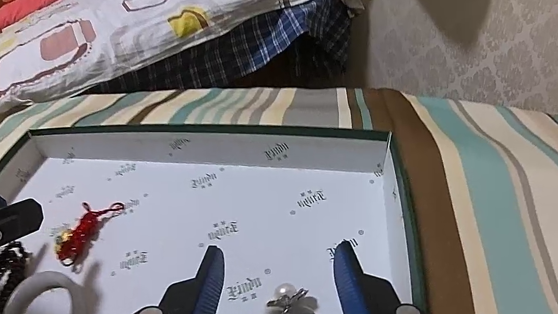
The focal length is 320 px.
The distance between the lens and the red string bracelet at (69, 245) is 7.0 inches.
